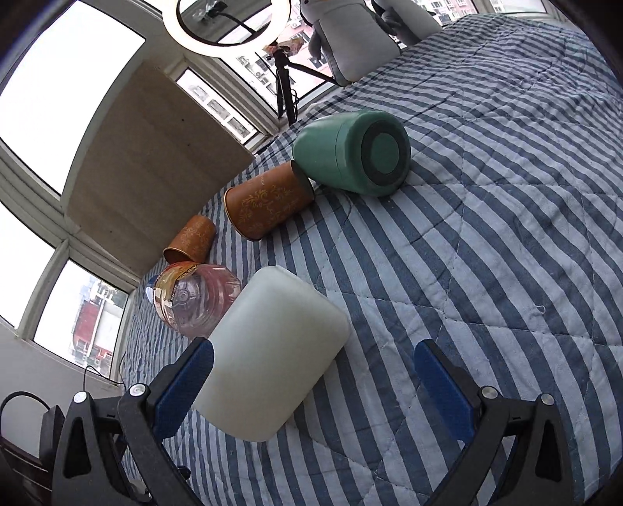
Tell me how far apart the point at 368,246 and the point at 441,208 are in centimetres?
6.5

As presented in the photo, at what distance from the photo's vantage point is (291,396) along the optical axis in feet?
0.405

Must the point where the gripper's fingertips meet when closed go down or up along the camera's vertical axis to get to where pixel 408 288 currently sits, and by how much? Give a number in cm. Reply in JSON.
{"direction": "up", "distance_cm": 2.5}

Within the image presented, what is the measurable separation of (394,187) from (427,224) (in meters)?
0.053

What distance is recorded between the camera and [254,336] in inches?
4.84

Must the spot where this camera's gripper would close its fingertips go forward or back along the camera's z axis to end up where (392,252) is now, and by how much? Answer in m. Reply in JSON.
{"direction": "forward", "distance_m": 0.037}

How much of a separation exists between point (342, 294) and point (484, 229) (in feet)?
0.372

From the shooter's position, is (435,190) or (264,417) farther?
(435,190)

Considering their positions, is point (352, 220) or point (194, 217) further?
point (194, 217)

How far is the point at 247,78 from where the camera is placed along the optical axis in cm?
44.9

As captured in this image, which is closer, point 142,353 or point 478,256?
point 478,256

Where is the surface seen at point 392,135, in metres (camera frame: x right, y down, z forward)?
(0.066, -0.111, 0.168)

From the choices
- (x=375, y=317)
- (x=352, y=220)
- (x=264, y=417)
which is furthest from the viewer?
(x=352, y=220)

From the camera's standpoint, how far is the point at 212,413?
0.354 feet

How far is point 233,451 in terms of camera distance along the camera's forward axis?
159mm

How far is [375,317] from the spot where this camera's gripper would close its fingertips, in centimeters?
4.6

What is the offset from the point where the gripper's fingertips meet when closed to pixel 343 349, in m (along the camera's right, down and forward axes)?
(0.020, 0.017, 0.025)

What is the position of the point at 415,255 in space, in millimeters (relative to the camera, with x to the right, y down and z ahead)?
(70, -10, 153)

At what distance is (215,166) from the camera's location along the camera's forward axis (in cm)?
49.3

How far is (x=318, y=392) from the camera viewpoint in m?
0.148

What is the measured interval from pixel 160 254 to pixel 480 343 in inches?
30.13

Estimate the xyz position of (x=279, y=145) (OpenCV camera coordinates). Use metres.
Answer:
(-0.066, -0.250, 0.431)

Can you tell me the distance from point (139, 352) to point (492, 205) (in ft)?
2.118

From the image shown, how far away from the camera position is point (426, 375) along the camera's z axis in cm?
9.2

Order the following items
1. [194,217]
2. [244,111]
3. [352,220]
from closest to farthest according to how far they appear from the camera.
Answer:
[352,220], [194,217], [244,111]

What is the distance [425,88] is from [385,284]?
1.003ft

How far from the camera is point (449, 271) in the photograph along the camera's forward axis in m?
0.132
